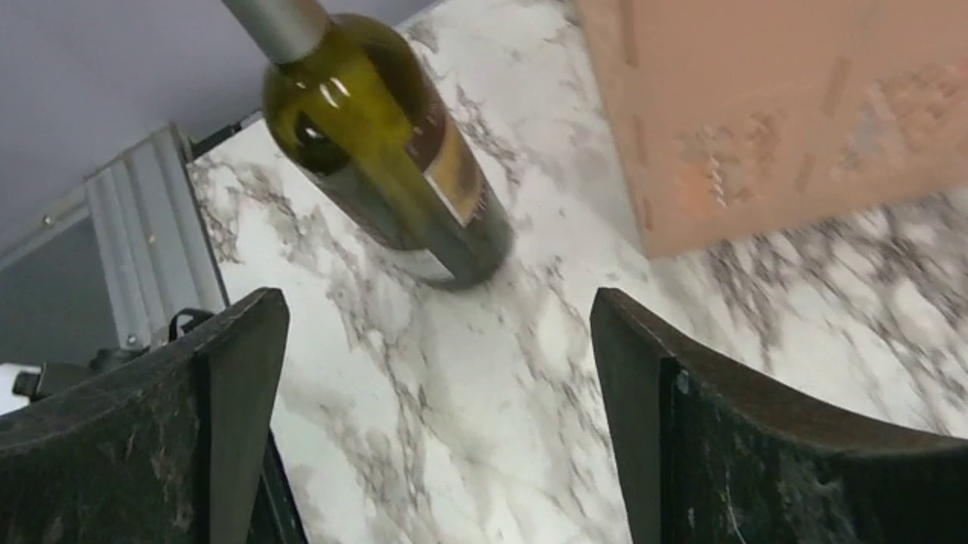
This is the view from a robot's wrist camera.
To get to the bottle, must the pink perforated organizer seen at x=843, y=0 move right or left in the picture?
left
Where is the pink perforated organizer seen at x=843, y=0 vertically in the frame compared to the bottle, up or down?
up
